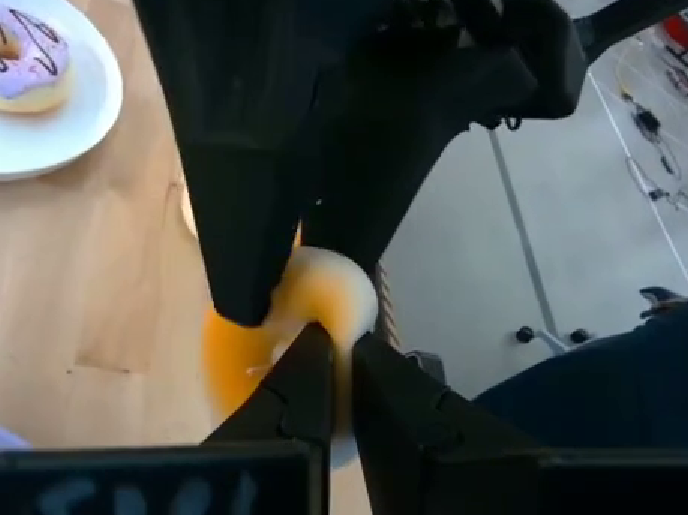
As seen in the photo, which lies farther from the camera: the point at column 57, row 202 or the point at column 338, row 307?
the point at column 57, row 202

From where this photo was taken, how far away is the point at column 345, row 246? Give it in inches.
4.8 in

What is the distance between the camera and the point at column 291, row 425? Give it in inches.
2.5 in

Does the camera see the point at column 535, row 74 at a greater distance than the point at column 78, row 357? (yes/no)
no

